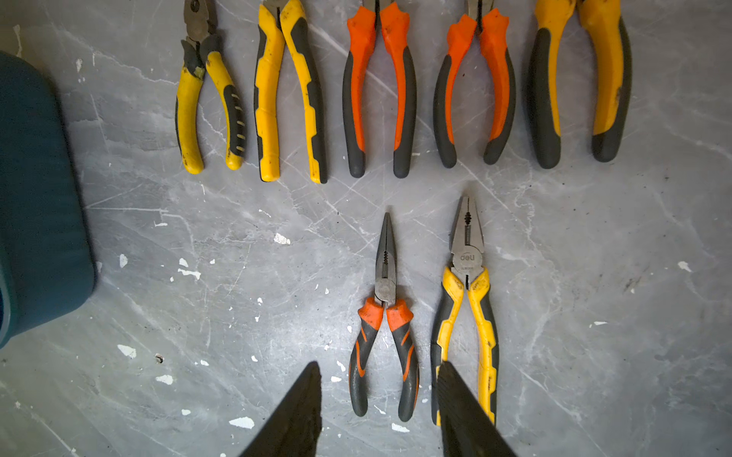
how far sideways is the yellow-handled pliers at pixel (202, 43) from the tool tip
1: 13.6 centimeters right
2: 13.6 centimeters left
Answer: 2
How far off is the orange pliers at pixel (492, 24) from the hand's fingertips?
1: 65.3 centimeters
2: 116.7 centimeters
3: 36.5 centimeters
4: 20.4 centimeters
Answer: 4
To line the tool tip up with the yellow-handled pliers at pixel (202, 43), do you move up or down in the image?
1: down
2: up
Answer: 2
